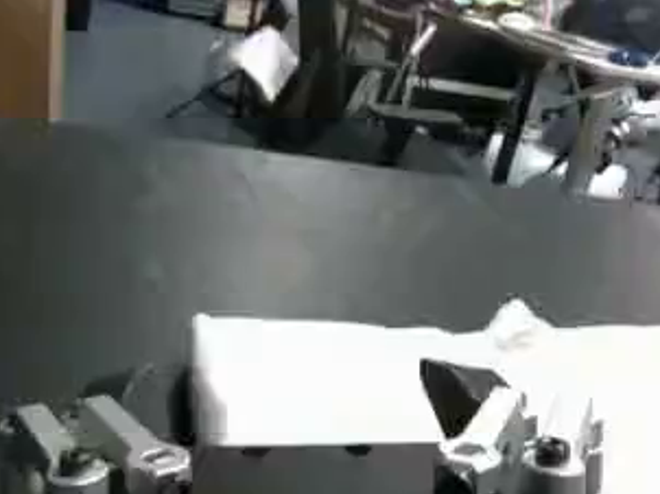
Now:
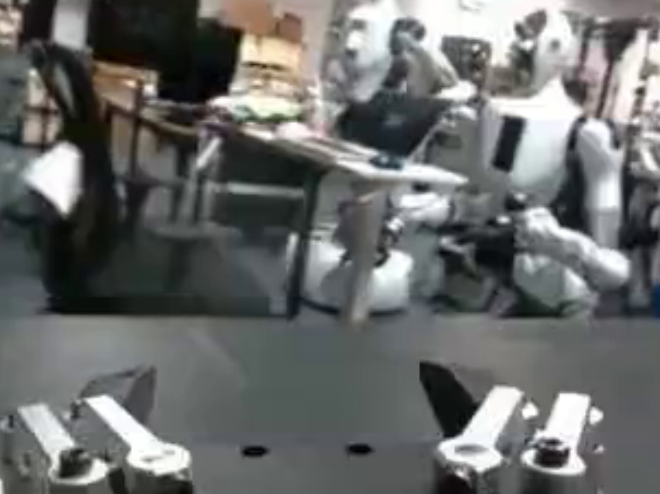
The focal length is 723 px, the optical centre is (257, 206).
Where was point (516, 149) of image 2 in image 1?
out of view
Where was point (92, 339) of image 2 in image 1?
[373, 179]
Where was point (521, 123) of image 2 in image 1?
out of view
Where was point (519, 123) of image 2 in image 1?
out of view
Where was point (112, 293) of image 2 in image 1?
hidden
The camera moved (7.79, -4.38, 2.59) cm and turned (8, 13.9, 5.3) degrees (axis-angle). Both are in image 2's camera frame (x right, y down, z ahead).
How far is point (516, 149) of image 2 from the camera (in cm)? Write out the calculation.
Match in image 1: out of view, so can't triangulate
Depth by eye ≈ 205.3 cm
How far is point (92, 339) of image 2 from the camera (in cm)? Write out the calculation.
Match in image 1: (373, 179)
Lens distortion: small
With the camera's turn undone = (373, 179) rotated by (-8, -13.9, -5.3) degrees = (198, 278)
Shift in x = 198 - 92 = 106 px
Pixels from centre = 198 - 257 = -59 px
Depth = (focal length * move right - pixels from centre * move ahead) / shift = (723 * 7.79 - (-59) * 2.59) / 106 = (5632.17 - (-152.81)) / 106 = 5784.98 / 106 = 54.6 cm
